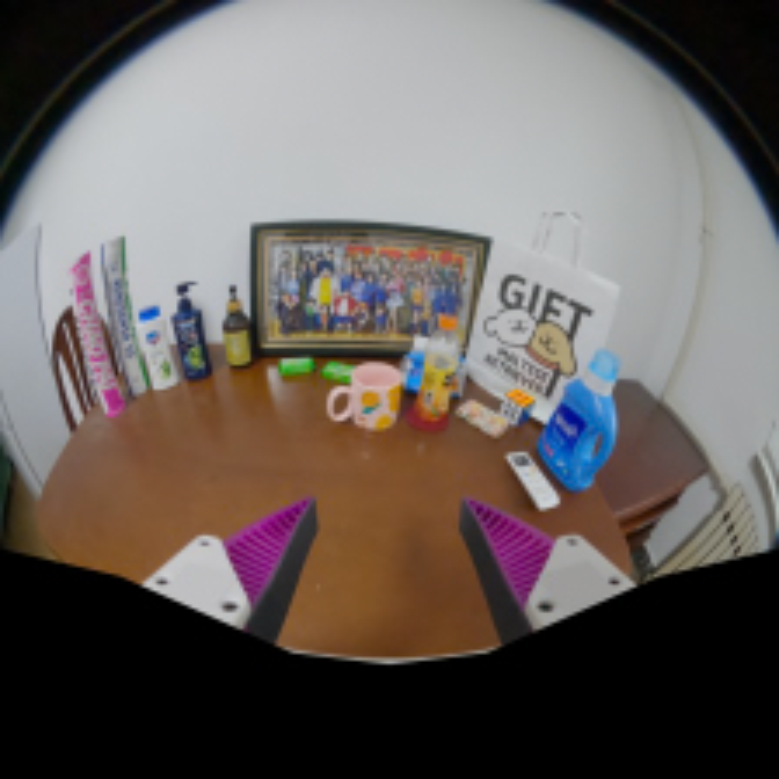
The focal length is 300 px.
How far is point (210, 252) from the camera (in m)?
0.68
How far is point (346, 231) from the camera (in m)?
0.67
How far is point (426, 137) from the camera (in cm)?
58.3
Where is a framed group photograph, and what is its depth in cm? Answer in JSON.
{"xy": [318, 286], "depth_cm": 72.2}
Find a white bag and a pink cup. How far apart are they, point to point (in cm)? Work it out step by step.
White bag: pixel (540, 321), depth ≈ 57.2 cm
Pink cup: pixel (373, 394), depth ≈ 53.2 cm
Difference in the image plane ≈ 37.5 cm
Depth difference = 57.2 − 53.2 = 4.0 cm
Straight-line distance = √(difference in the image plane² + depth difference²) = √(37.5² + 4.0²) = 37.7 cm
